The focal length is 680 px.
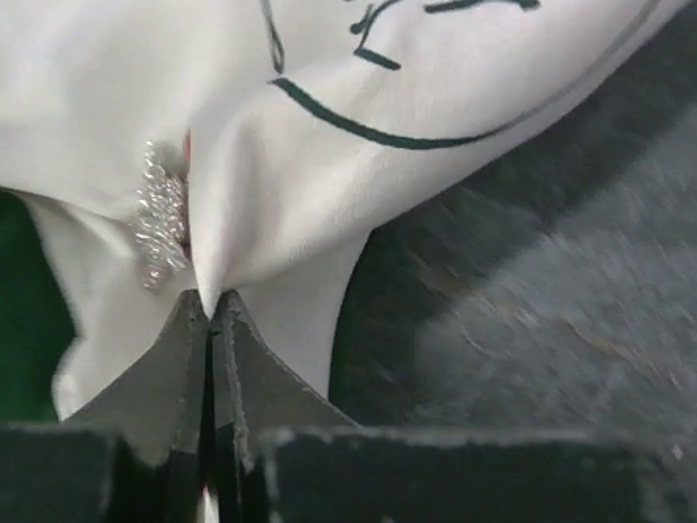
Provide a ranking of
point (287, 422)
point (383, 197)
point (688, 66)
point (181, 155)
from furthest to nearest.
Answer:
point (181, 155) > point (688, 66) > point (383, 197) > point (287, 422)

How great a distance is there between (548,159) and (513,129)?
2.5 cm

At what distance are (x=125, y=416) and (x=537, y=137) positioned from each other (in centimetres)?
13.6

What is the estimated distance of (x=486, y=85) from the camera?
0.15 metres

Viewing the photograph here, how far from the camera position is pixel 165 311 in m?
0.19

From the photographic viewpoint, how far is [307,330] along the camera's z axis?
0.17 meters

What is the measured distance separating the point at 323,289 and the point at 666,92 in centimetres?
9.2

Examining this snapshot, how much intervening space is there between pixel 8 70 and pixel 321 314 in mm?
136

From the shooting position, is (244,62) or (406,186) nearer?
(406,186)

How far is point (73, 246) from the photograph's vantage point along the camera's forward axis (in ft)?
0.67

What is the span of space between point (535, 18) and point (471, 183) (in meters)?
0.05

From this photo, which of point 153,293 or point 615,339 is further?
point 153,293

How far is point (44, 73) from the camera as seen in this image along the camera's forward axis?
206mm

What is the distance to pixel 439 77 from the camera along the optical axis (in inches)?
5.86

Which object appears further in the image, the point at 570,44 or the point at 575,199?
the point at 575,199

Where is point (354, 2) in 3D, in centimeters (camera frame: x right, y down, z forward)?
(0.1, -6.5, 17.1)

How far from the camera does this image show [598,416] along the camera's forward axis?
0.557 ft

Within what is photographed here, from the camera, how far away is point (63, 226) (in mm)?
206

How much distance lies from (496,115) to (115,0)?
4.93 inches

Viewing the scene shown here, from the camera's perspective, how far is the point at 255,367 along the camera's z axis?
0.10 metres

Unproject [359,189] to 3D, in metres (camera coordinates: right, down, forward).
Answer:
(0.002, -0.015, 0.148)

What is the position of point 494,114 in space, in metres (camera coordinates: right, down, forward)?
(0.031, -0.032, 0.153)

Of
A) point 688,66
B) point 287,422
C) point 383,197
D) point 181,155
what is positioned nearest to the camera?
point 287,422
